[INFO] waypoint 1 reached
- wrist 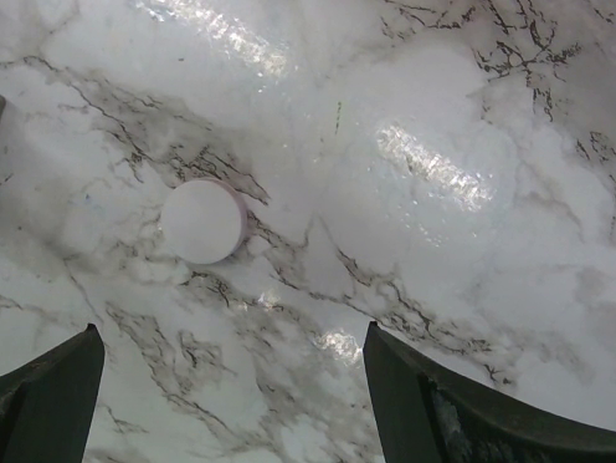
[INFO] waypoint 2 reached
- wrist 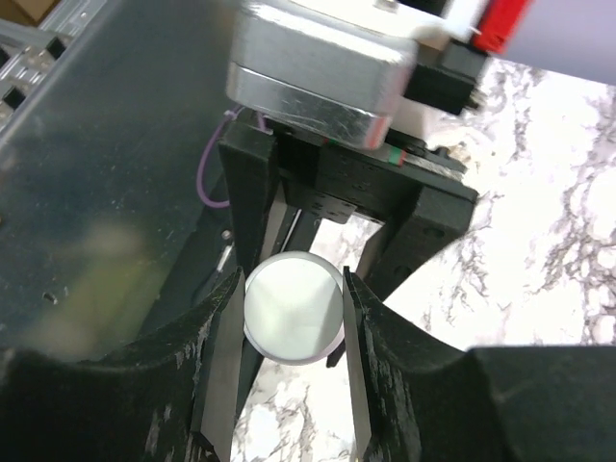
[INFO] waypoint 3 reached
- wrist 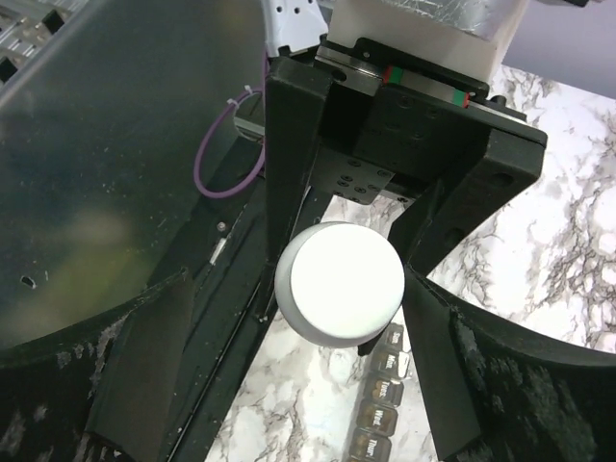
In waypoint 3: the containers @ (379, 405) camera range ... 389 millimetres
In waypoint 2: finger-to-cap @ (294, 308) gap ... 10 millimetres
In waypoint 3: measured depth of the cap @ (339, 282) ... 125 millimetres
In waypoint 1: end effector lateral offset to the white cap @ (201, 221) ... Left 16 millimetres
